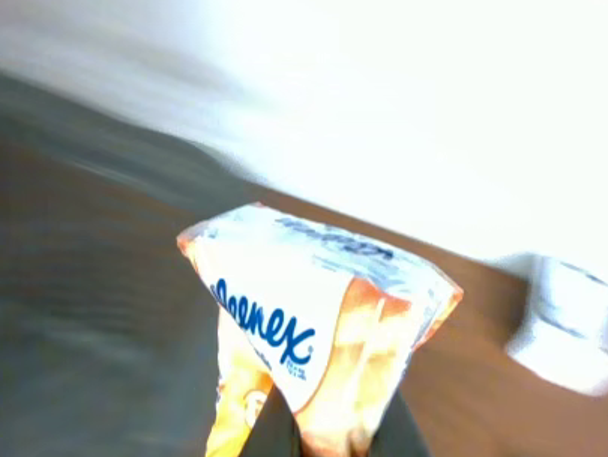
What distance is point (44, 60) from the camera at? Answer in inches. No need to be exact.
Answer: 24 in from the camera.
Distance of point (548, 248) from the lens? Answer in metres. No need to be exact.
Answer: The depth is 0.61 m.
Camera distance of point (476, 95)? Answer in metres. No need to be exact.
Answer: It's 0.47 m away.
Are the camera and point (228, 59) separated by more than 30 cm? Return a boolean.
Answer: true
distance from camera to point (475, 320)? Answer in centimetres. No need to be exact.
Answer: The depth is 60 cm.
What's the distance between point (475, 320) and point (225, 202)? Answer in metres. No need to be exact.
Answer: That's roughly 0.35 m.
